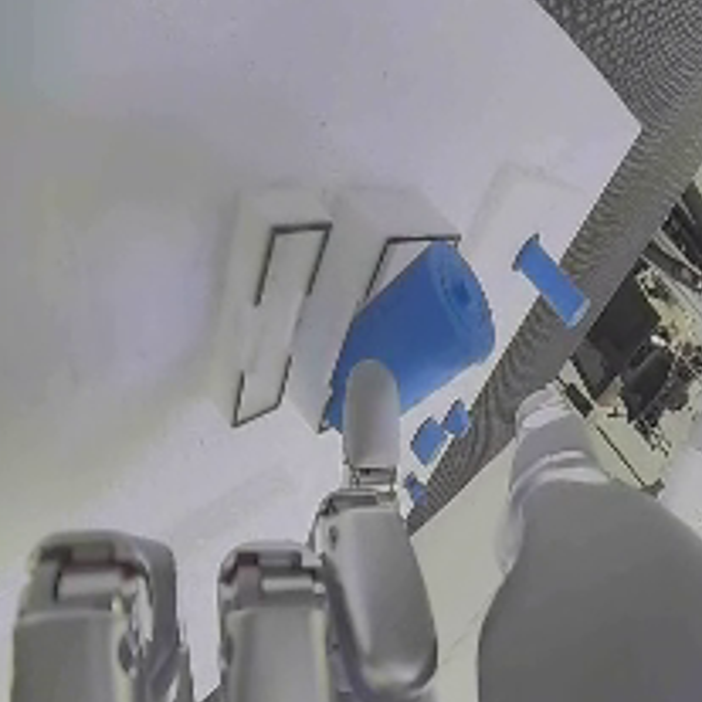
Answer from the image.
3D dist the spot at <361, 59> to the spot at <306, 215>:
3 centimeters.
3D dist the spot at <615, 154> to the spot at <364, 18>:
23 centimeters.
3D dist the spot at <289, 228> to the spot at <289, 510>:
16 centimeters.
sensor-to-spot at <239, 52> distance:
9 centimeters.
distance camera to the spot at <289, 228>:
11 centimeters.
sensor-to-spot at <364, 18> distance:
10 centimeters.
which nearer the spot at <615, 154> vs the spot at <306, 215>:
The spot at <306, 215>.
